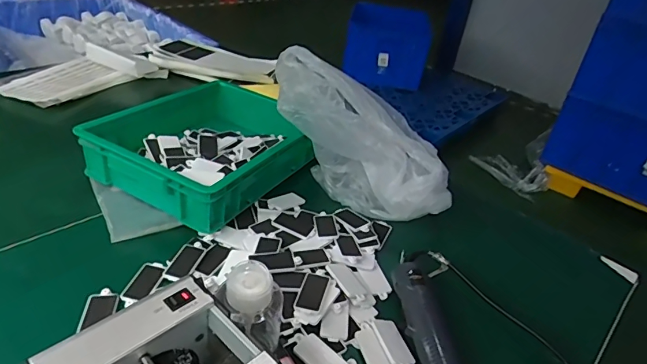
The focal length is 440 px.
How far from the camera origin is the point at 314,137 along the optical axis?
66.2cm

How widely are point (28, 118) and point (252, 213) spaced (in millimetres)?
506

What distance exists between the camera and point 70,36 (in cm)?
145.2

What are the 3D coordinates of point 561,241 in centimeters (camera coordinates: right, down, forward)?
(39.8, 9.9, 73.6)

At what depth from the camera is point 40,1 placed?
1485mm

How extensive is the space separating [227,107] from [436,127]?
5.735 ft

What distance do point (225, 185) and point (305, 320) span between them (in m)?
0.21

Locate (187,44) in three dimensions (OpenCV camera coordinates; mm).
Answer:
(-354, -358, 1144)

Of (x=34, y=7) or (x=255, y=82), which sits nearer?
(x=255, y=82)

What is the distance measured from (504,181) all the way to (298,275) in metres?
1.93

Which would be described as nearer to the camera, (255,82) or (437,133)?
(255,82)

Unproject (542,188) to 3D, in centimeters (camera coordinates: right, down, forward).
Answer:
(112.0, 3.4, 225.3)

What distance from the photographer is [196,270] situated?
557 millimetres

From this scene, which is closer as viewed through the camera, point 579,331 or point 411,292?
point 411,292

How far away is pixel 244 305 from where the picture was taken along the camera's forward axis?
0.38 metres

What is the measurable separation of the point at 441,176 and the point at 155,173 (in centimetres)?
40.5

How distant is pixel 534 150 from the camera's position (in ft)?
8.24

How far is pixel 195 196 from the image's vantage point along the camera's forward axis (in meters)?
0.58

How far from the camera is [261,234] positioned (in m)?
0.62

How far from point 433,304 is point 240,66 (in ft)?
2.59

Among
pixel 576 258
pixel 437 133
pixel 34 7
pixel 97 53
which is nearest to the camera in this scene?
pixel 576 258

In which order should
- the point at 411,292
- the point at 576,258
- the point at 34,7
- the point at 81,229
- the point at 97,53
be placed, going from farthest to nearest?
the point at 34,7, the point at 97,53, the point at 576,258, the point at 81,229, the point at 411,292

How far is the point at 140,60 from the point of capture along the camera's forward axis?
39.40 inches
